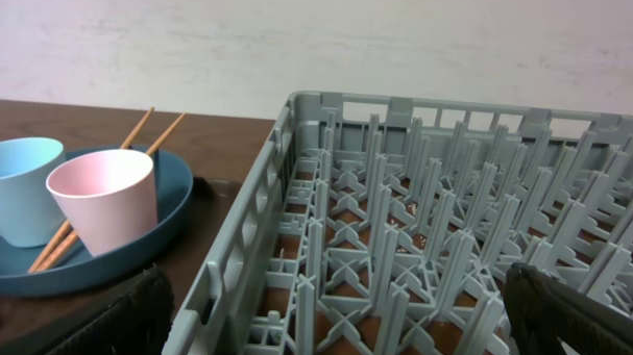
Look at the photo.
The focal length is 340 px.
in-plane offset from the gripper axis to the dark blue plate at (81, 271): Left: 18.6 centimeters; down: 10.0 centimeters
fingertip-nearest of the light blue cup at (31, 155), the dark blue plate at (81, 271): The dark blue plate
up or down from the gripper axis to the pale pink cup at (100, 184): Down
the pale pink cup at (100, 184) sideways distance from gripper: Left: 20.9 centimeters
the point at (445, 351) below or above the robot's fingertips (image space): Below
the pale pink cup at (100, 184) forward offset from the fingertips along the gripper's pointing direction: 19.8 centimeters
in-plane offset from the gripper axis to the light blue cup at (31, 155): Left: 28.2 centimeters; down: 4.6 centimeters
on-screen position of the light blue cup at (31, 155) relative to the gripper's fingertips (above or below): Above
